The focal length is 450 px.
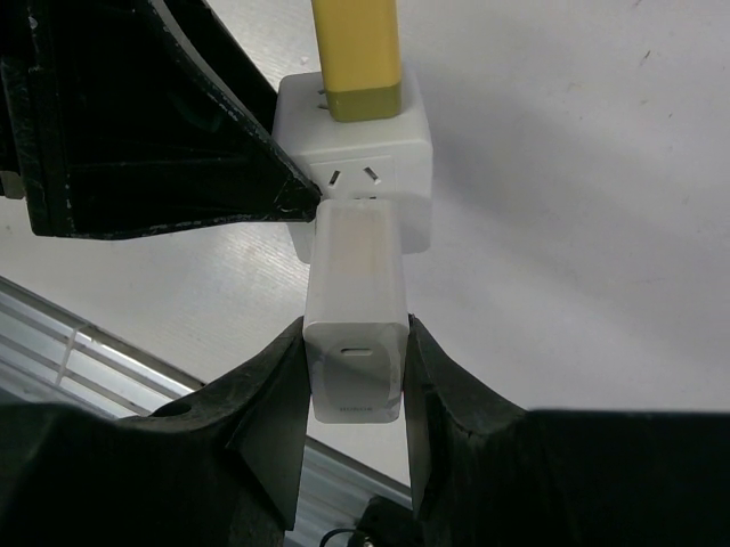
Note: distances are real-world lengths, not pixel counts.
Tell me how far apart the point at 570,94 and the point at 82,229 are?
0.312 m

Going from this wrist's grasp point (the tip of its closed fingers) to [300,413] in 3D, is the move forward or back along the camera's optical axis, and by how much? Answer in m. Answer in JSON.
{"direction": "back", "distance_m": 0.076}

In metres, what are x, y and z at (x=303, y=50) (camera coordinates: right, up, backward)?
(-0.053, 0.167, -0.337)

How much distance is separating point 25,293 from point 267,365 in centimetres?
42.4

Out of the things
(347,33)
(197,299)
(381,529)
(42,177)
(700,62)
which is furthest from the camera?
(197,299)

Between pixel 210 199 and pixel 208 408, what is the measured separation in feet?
0.292

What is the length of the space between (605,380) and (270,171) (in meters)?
0.306

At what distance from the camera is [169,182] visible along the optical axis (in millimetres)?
137

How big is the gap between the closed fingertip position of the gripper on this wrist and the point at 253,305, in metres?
0.244

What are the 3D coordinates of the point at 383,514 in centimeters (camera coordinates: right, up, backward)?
(0.1, -1.6, -2.9)

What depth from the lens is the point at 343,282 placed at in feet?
0.424

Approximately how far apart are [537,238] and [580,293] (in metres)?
0.052

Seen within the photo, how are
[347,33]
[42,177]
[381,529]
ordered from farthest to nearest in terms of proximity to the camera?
[347,33] > [42,177] > [381,529]

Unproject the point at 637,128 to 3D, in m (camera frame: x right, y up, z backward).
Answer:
(0.184, 0.100, -0.311)

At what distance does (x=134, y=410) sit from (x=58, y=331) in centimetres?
10.0

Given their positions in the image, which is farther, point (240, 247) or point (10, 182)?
point (240, 247)

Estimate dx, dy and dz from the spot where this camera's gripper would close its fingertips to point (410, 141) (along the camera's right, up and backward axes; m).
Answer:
(0.018, 0.063, -0.006)

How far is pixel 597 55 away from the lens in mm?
308

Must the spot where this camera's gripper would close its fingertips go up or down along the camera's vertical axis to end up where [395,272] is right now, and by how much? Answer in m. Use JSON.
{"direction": "up", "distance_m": 0.018}

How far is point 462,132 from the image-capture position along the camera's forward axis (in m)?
0.328

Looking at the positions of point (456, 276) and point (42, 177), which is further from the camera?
point (456, 276)

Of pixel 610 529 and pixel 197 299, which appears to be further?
pixel 197 299

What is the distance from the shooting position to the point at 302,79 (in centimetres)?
18.7

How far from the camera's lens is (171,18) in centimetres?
11.6

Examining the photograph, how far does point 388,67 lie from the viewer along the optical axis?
148 millimetres

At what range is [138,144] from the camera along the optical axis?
0.413 ft

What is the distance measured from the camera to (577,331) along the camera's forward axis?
33.7 centimetres
